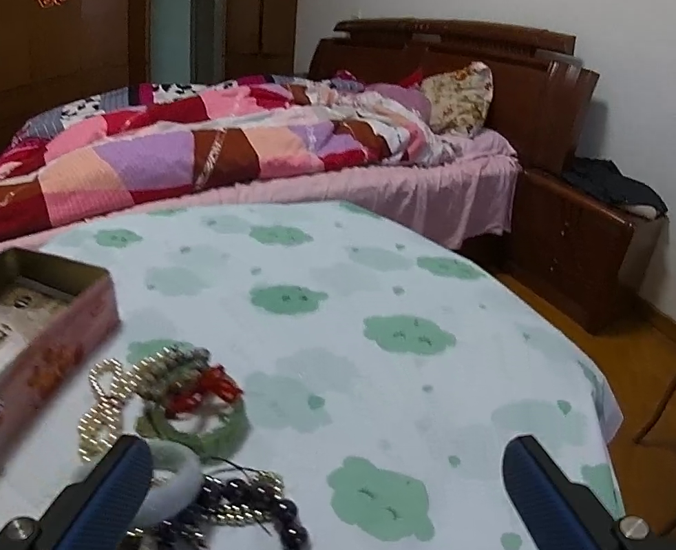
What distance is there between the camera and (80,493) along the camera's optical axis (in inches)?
2.77

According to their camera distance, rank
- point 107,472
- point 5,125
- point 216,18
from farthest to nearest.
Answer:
1. point 216,18
2. point 5,125
3. point 107,472

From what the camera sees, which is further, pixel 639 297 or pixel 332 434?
pixel 639 297

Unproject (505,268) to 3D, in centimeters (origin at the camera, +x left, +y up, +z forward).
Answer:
(-70.2, 3.8, 167.6)

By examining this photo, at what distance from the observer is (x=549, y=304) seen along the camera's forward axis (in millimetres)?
1510

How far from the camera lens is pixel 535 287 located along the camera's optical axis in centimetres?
156.1

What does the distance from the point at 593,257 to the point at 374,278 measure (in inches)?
49.96

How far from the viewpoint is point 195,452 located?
0.21m

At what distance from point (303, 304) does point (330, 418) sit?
0.12 m

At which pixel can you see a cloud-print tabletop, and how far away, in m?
(405,290), 0.379 m

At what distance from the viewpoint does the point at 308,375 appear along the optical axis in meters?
0.28

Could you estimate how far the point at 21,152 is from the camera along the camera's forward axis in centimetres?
115.1

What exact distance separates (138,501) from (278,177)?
1.09 meters

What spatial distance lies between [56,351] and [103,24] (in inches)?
131.87

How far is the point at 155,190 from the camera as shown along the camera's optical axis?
0.94 metres

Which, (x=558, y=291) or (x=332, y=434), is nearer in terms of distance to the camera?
(x=332, y=434)

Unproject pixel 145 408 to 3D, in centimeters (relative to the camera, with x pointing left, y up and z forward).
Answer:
(12.6, -8.5, 24.5)

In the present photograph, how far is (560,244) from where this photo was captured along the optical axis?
4.667ft
